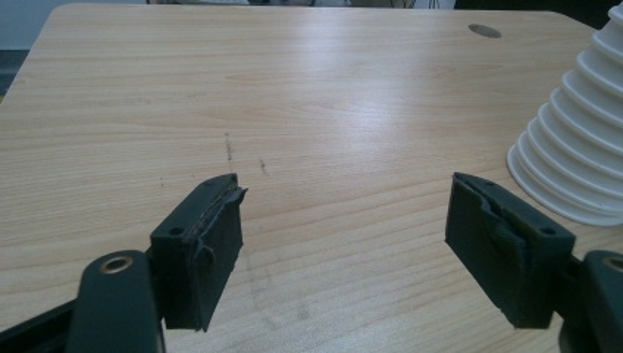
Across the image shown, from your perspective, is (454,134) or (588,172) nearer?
(588,172)

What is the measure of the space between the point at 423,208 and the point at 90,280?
0.187 m

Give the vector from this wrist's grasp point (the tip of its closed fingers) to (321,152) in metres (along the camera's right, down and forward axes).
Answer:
(-0.003, -0.020, 0.123)

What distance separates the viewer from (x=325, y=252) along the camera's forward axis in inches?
6.96

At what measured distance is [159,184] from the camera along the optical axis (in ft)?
0.640

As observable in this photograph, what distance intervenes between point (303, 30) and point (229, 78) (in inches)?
5.83

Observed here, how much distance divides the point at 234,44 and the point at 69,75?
0.152 meters

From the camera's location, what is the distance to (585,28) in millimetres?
544

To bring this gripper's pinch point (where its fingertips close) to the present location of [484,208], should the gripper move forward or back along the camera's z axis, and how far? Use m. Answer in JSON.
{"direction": "back", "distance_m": 0.030}

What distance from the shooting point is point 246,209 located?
0.190 m

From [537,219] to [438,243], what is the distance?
125 mm

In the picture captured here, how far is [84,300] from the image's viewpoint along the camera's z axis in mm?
56

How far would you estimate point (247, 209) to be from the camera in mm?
190

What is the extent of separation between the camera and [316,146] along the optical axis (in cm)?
23.9

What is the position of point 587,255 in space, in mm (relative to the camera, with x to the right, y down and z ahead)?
(56, 16, 64)

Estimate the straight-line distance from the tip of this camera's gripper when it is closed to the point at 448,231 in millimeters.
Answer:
38

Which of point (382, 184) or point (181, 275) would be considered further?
point (382, 184)

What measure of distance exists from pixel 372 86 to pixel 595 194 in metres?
0.193

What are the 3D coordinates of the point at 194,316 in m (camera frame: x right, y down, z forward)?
(-0.026, 0.031, 0.071)

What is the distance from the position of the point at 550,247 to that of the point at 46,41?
1.324 ft

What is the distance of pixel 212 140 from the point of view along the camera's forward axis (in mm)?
229

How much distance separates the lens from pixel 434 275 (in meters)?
0.175

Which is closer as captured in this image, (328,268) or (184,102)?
(328,268)

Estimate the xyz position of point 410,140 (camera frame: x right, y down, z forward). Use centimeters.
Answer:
(8.0, -2.9, 25.8)

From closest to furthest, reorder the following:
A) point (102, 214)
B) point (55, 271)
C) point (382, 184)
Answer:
point (55, 271) < point (102, 214) < point (382, 184)

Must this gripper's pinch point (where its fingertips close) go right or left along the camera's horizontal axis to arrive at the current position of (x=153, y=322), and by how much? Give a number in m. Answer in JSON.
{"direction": "left", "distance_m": 0.036}

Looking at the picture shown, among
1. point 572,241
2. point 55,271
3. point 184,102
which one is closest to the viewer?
point 572,241
